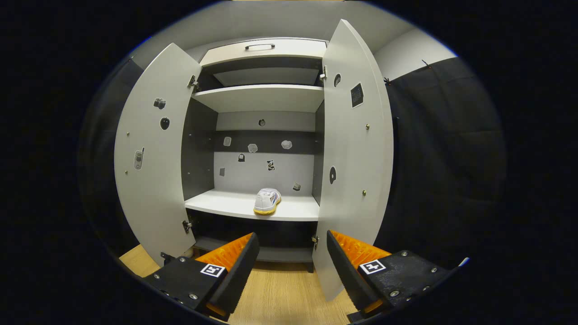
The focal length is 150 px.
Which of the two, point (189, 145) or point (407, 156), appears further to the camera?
point (407, 156)

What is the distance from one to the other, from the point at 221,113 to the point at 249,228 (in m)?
0.676

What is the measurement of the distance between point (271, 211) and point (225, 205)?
7.15 inches

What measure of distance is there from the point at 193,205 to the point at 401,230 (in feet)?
3.984

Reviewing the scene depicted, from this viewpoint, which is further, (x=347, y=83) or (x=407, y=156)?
(x=407, y=156)

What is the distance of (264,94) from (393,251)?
1358 mm

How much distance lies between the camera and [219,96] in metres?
0.438

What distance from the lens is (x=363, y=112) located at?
0.594 feet

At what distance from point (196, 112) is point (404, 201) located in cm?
128.8

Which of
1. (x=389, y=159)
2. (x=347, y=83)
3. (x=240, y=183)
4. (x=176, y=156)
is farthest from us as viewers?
(x=240, y=183)

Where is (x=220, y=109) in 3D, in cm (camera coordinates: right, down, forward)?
(-33.9, -31.1, 59.3)

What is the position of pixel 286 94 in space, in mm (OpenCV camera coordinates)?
(-14, -295, 460)

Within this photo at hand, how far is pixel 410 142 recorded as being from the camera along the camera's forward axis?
0.715 m

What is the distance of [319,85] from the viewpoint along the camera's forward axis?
50.2cm

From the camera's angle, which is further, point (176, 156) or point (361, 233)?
point (176, 156)

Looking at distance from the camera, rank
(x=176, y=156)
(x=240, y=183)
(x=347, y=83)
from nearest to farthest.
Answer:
(x=347, y=83)
(x=176, y=156)
(x=240, y=183)

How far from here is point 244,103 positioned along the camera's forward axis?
545mm

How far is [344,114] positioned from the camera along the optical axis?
0.822 feet

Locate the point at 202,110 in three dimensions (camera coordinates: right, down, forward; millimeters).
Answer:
(-375, -269, 490)

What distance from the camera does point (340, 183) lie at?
26.8cm

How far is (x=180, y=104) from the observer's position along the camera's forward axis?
331 millimetres

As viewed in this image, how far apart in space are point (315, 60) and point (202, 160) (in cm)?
66.7

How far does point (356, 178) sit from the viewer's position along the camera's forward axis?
8.21 inches
